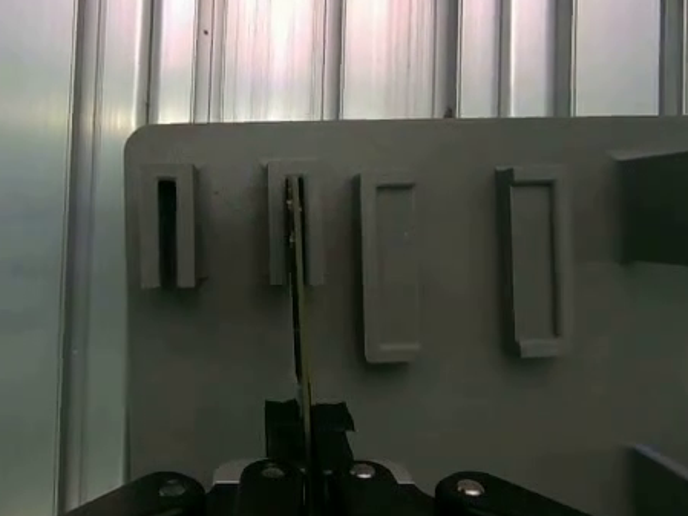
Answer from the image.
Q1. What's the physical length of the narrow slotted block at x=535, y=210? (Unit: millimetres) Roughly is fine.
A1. 58mm

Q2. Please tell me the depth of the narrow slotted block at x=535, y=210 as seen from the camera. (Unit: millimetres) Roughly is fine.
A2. 190mm

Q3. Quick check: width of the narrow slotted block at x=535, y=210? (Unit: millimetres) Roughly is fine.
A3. 21mm

